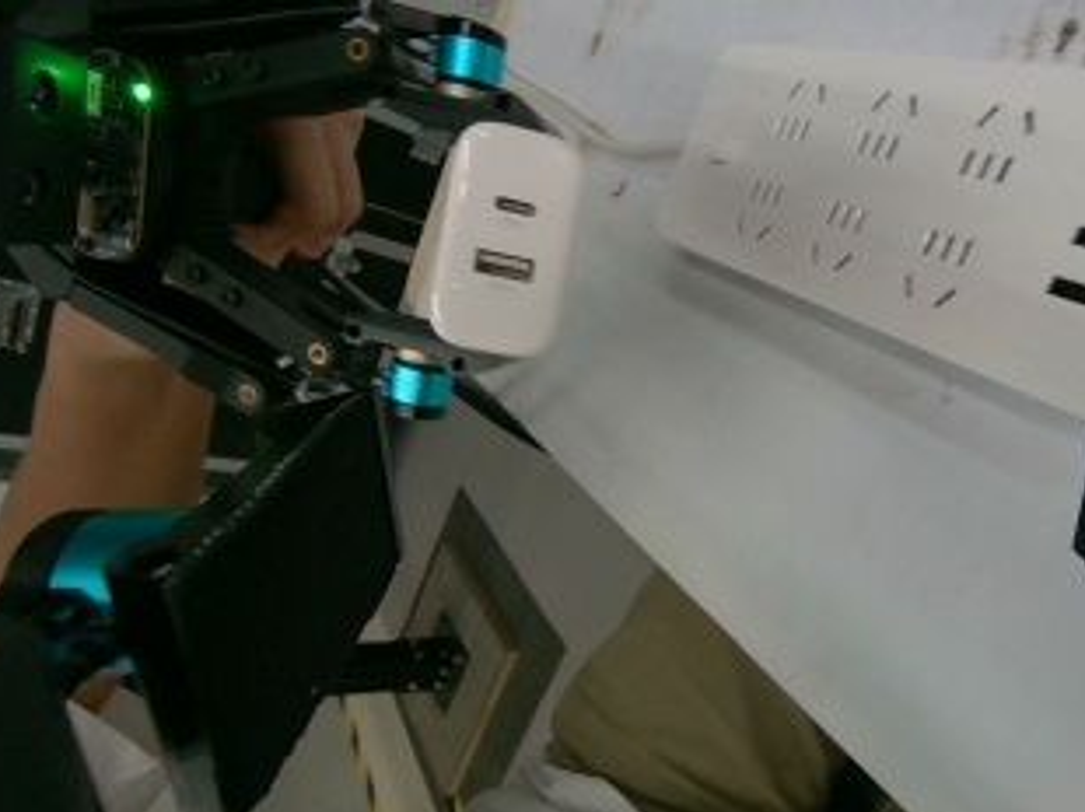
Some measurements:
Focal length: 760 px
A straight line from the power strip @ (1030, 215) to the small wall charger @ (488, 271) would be one hundred forty-six millimetres long.
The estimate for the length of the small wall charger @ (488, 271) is forty-nine millimetres.
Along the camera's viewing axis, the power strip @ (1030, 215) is two hundred six millimetres out.
